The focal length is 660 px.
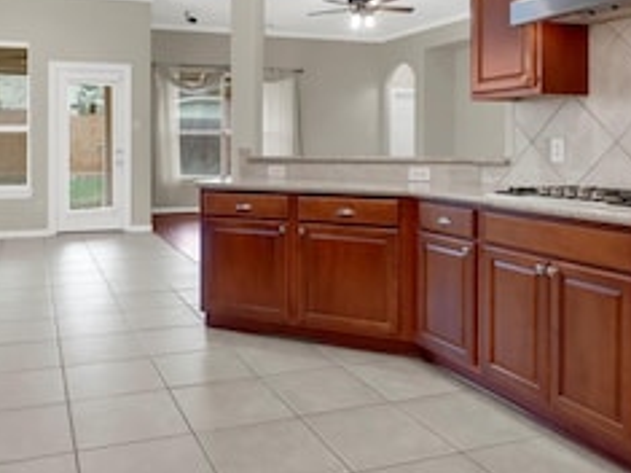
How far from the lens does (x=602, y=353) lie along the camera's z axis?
245cm

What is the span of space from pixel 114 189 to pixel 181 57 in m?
2.55

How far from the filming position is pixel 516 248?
277 cm

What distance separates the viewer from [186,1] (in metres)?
7.68

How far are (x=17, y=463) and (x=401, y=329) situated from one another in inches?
74.2

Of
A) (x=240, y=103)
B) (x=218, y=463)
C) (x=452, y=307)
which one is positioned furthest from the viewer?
(x=240, y=103)

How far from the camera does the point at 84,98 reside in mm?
7336

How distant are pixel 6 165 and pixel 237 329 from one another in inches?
182

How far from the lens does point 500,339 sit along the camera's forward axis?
9.54 feet

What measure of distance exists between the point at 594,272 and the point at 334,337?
5.08 ft

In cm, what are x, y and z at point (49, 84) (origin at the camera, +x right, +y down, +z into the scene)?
(-308, -175, 709)

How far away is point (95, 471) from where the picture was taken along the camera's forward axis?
89.2 inches

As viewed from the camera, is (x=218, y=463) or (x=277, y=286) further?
(x=277, y=286)

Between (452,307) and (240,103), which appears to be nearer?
(452,307)

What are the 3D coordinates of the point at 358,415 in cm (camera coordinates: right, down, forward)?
(14, 69, 283)

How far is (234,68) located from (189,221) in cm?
490

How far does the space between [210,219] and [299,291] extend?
0.67 metres

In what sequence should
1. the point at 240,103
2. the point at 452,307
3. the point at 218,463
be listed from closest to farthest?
the point at 218,463
the point at 452,307
the point at 240,103

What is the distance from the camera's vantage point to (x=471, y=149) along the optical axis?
957 cm

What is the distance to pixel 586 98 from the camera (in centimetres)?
316

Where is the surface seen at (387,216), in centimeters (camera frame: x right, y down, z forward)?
(33, -13, 341)

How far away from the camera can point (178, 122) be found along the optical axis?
30.3ft
